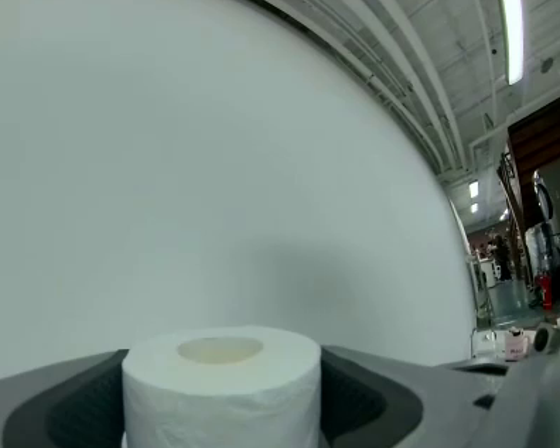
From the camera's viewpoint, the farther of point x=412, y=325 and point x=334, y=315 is point x=412, y=325.
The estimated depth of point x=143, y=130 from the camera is 0.201 m.
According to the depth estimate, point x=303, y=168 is 0.372 m from the camera.
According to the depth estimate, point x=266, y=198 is 0.282 m from the camera.
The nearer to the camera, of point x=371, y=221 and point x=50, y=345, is point x=50, y=345.
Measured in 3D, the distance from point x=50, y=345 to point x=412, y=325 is 0.648 m.
